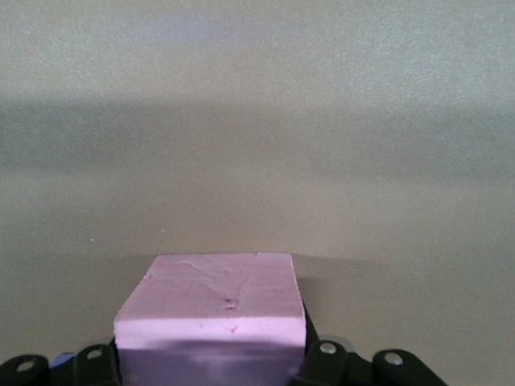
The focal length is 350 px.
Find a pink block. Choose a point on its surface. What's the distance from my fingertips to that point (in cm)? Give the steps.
Where the fingertips would meet: at (222, 312), depth ~ 16.4 cm
Pink block: at (210, 327), depth ~ 10.6 cm
Ahead = object depth - fingertip depth = 10.6 - 16.4 = -5.8 cm
Right of the fingertips ~ 0.0 cm
Down from the fingertips ~ -1.6 cm
Total distance = sqrt(ahead**2 + right**2 + down**2) = sqrt((-5.8)**2 + 0.0**2 + (-1.6)**2) = 6.0 cm
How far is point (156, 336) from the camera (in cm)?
10.8
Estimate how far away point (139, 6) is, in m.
0.138
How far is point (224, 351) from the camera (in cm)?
10.8
